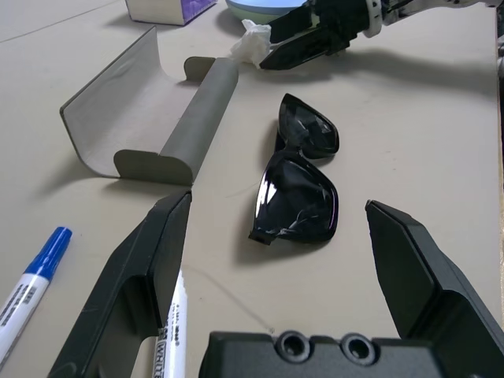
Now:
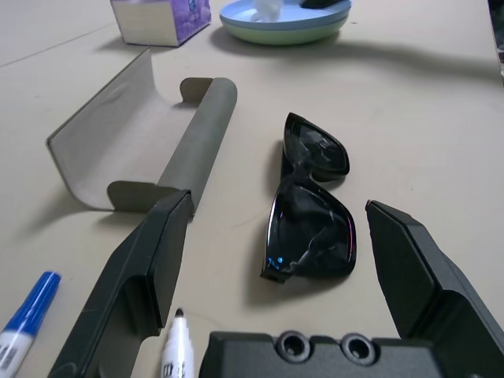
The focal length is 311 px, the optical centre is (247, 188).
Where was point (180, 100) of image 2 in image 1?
[184, 78]
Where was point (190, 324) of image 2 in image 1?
[185, 275]
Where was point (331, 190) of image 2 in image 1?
[319, 166]
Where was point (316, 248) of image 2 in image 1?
[302, 217]
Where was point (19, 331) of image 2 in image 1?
[37, 274]
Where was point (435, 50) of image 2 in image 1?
[434, 38]
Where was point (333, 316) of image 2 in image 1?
[311, 274]
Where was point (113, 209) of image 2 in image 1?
[118, 176]
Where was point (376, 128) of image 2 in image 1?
[368, 112]
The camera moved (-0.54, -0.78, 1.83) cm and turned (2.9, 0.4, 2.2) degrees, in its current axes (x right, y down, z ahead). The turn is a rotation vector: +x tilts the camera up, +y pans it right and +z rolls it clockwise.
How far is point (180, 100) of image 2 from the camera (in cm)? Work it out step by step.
Same point in image 1: (184, 78)
Lens distortion: small
With the camera's turn undone = (184, 78) rotated by (-2.9, -0.4, -2.2) degrees = (179, 98)
Shift in y = 98 - 100 = -2 px, too small to triangulate
Depth ≈ 32.5 cm
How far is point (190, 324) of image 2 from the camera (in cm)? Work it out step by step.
Same point in image 1: (185, 275)
Lens distortion: small
With the camera's turn undone = (185, 275) rotated by (-2.9, -0.4, -2.2) degrees = (185, 295)
Shift in y = 295 - 324 = -29 px
Pixels from centre = 295 - 188 = 107 px
Depth = (focal length × move down - pixels from centre × move ahead) / shift = (311 × (-0.78) - 107 × 1.83) / (-29) = (-242.58 - 195.81) / (-29) = -438.39 / (-29) = 15.1 cm
